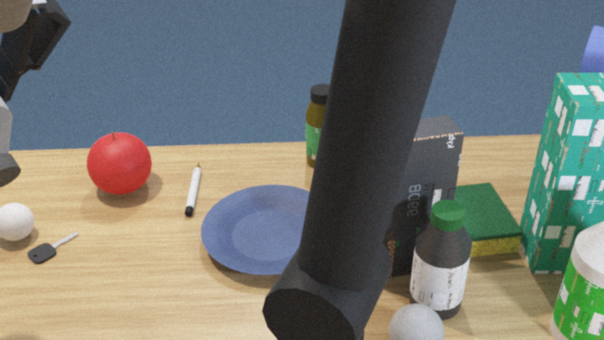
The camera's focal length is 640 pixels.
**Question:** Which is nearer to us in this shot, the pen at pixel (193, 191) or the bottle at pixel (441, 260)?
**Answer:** bottle

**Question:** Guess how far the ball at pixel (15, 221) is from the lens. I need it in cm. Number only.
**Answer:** 71.6

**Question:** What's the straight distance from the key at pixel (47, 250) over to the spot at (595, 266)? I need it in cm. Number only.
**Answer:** 56.3

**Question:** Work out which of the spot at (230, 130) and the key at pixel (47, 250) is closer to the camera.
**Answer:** key at pixel (47, 250)

